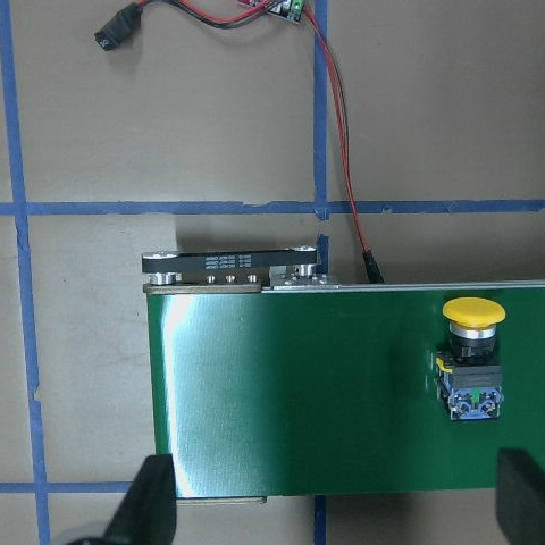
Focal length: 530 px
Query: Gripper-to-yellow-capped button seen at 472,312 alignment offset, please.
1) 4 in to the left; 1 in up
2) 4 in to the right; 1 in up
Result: 2
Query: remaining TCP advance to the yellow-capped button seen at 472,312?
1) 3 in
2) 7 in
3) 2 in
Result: 2
